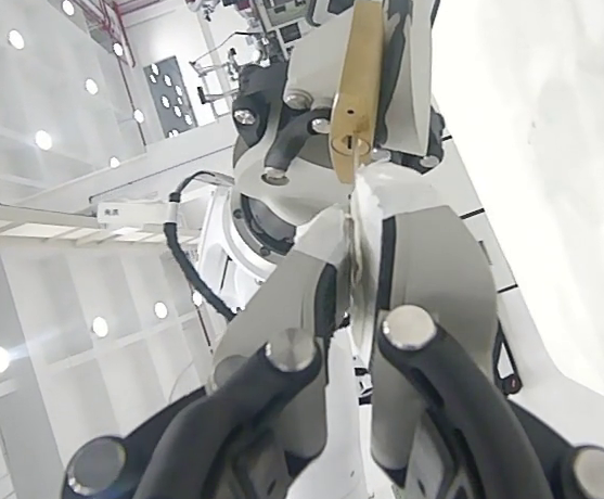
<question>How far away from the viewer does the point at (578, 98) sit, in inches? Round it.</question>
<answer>12 in</answer>
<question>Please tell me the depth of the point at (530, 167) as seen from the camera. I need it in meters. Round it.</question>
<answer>0.43 m</answer>
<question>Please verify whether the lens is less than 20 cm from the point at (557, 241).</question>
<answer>nope</answer>
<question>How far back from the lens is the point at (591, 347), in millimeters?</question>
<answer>451 mm</answer>
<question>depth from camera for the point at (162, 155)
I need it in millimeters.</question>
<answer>4800 mm</answer>
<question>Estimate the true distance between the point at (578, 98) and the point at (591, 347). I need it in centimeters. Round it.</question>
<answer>24 cm</answer>
